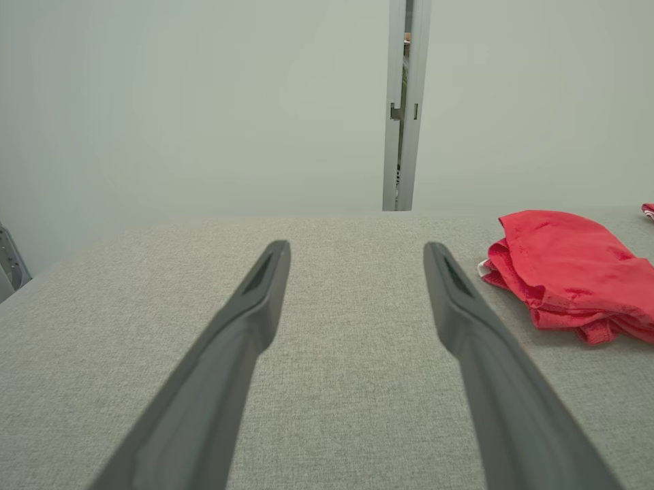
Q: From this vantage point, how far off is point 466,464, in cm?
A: 19.9 cm
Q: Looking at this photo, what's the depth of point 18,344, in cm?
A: 30.3 cm
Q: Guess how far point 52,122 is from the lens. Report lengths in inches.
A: 29.2 in
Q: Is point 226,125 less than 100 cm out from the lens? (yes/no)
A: Yes
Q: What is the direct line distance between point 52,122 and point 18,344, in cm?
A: 66.4 cm
